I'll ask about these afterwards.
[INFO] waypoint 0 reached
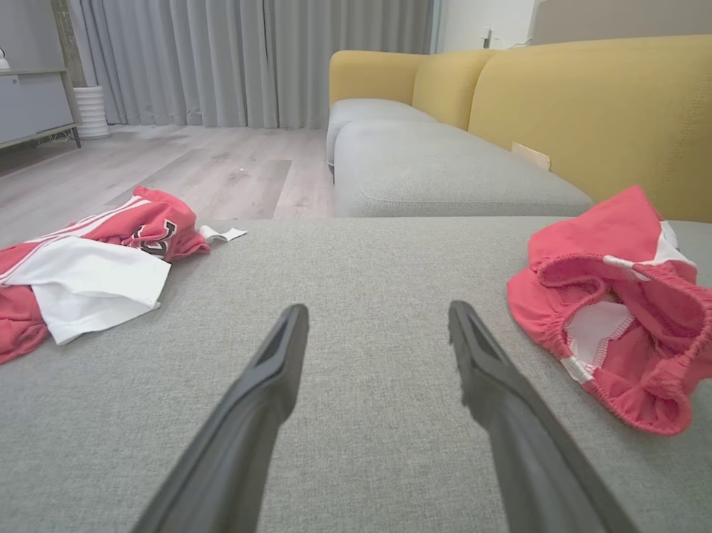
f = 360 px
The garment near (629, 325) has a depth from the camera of 240mm.
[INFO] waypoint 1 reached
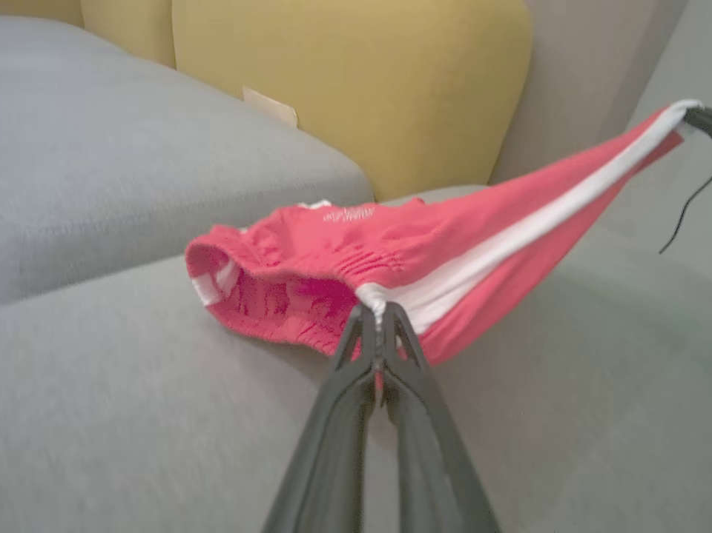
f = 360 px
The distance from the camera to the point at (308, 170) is 612mm.
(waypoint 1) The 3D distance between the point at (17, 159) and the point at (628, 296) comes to 748mm.
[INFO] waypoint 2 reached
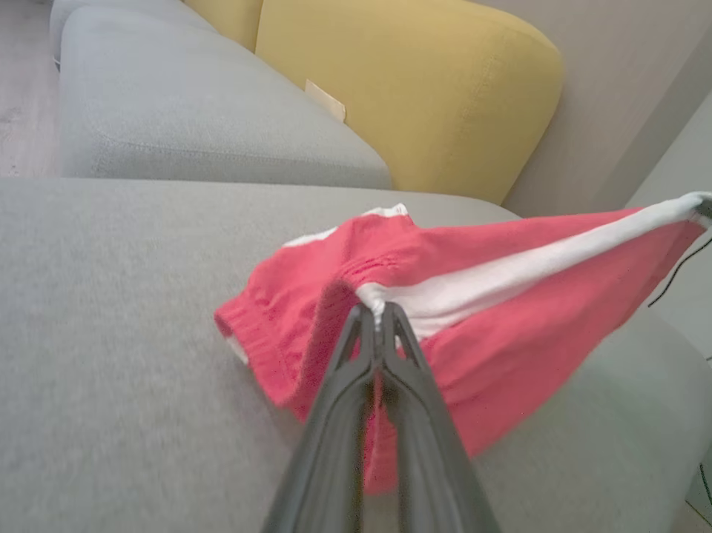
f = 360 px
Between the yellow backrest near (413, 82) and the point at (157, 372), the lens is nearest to the point at (157, 372).
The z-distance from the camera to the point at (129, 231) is 278mm.
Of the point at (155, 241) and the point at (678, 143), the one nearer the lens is the point at (155, 241).
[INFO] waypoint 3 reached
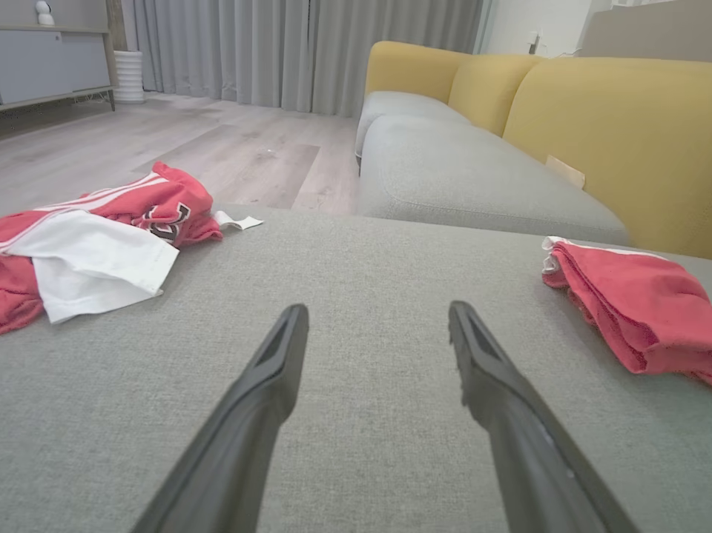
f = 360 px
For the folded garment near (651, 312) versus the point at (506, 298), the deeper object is the point at (506, 298).
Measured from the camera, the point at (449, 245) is 429mm away.
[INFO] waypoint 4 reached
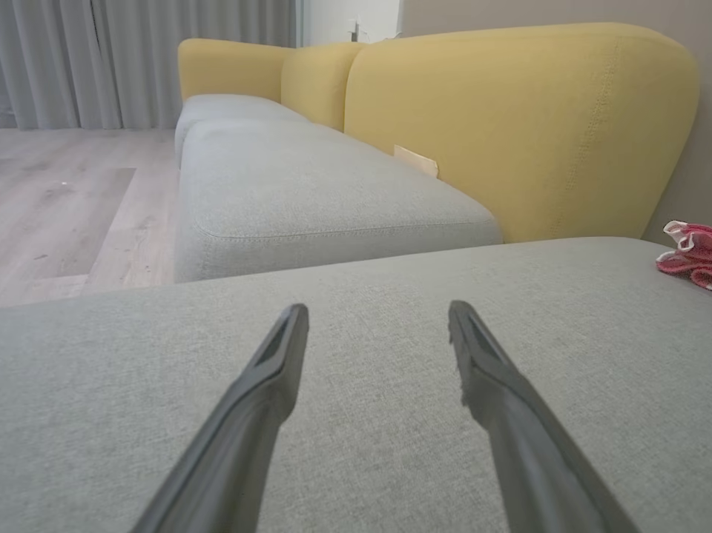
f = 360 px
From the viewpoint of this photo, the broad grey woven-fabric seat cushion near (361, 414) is 182mm away.
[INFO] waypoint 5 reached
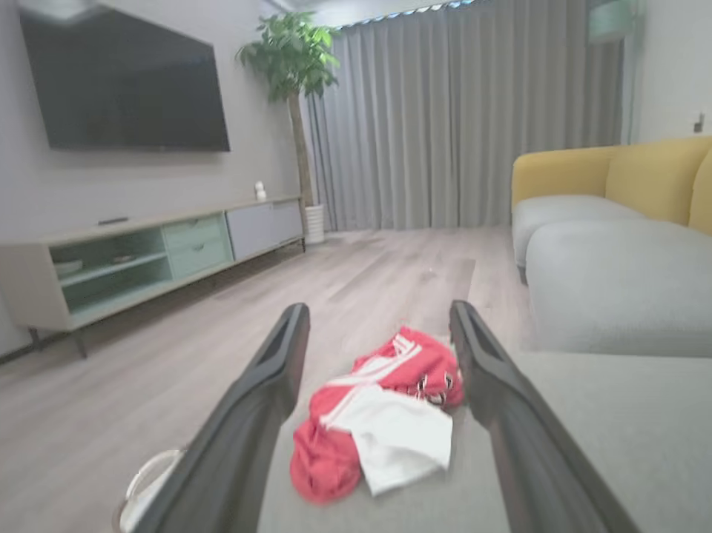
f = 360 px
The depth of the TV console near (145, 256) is 1897mm.
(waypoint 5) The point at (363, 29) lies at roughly 3755mm from the camera.
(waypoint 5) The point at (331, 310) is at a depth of 1815mm.
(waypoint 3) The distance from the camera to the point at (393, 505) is 180mm.
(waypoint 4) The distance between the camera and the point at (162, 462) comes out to 154mm.
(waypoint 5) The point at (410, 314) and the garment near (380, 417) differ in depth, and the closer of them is the garment near (380, 417).
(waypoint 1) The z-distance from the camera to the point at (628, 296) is 354mm.
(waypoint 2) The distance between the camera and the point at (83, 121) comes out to 534mm.
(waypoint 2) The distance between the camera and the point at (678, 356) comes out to 437mm.
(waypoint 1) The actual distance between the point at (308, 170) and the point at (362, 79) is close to 246mm.
